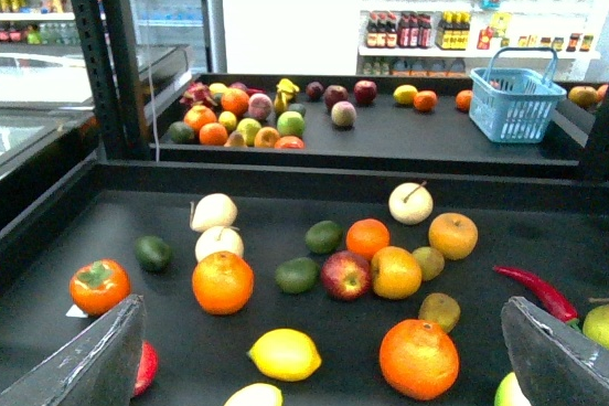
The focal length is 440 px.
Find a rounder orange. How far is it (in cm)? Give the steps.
Location: (417, 359)
Opposite edges: (391, 387), (445, 333)
Size in the image = √((445 − 391)² + (387 − 333)²) = 76 px
True size ≈ 9.7 cm
Depth = focal length × true size ÷ size in the image = 440 × 9.7 ÷ 76 = 56.2 cm
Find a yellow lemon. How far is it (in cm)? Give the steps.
Location: (285, 354)
Opposite edges: (268, 331), (303, 380)
Size in the image = √((303 − 268)² + (380 − 331)²) = 60 px
True size ≈ 8.0 cm
Depth = focal length × true size ÷ size in the image = 440 × 8.0 ÷ 60 = 58.7 cm
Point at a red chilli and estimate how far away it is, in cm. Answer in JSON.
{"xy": [537, 292], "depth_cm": 71.0}
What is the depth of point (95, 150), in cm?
108.3
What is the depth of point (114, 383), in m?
0.085
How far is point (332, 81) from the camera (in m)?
1.706
